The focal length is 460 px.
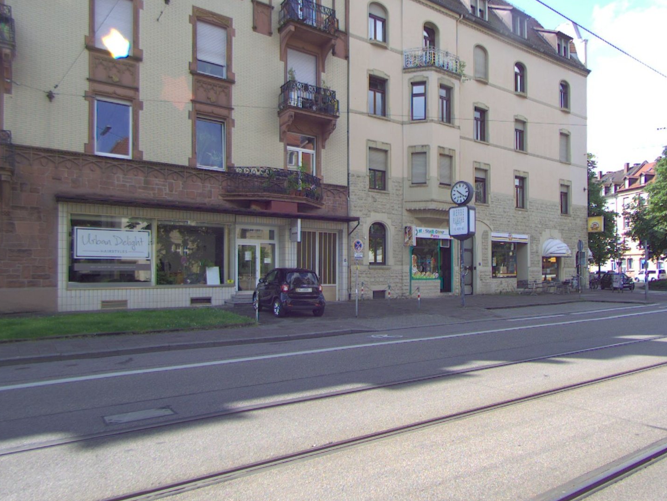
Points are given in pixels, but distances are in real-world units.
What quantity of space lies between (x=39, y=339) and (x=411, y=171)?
17.9 meters

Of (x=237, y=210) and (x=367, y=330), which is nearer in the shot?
(x=367, y=330)

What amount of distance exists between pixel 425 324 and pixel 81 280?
11.3 metres

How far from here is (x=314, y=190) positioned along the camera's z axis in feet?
66.4

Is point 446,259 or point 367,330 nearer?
point 367,330

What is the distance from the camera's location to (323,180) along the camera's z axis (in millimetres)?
20653

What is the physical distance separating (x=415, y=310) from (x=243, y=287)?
23.3 ft

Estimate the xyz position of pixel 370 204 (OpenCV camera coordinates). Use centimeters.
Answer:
(177, -212, 2219)

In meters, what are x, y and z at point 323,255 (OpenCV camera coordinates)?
(-0.43, 0.21, 20.96)

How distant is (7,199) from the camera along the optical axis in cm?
1426

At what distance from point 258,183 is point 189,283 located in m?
4.71

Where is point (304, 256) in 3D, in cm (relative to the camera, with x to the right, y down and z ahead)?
(-128, 23, 2036)

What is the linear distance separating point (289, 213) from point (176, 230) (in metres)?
6.34

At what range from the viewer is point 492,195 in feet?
89.9

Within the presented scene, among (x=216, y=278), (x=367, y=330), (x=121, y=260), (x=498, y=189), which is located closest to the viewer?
(x=367, y=330)

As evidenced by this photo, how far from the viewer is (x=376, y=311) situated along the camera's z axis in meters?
16.1

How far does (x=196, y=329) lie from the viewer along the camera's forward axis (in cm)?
1138

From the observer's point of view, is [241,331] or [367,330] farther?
[367,330]

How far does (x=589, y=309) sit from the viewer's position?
1905 centimetres

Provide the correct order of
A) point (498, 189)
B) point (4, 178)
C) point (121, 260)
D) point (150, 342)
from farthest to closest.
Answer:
1. point (498, 189)
2. point (121, 260)
3. point (4, 178)
4. point (150, 342)

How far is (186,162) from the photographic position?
56.9ft

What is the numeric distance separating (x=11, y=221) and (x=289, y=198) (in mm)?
9385

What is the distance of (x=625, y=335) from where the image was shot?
1044 cm
